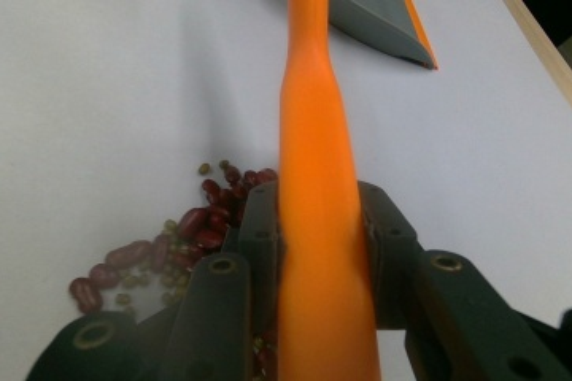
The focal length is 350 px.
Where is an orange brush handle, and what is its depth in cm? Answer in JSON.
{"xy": [328, 348], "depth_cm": 7.0}
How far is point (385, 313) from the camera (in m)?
0.078
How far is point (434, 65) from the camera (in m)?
0.273
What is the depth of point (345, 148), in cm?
9.2
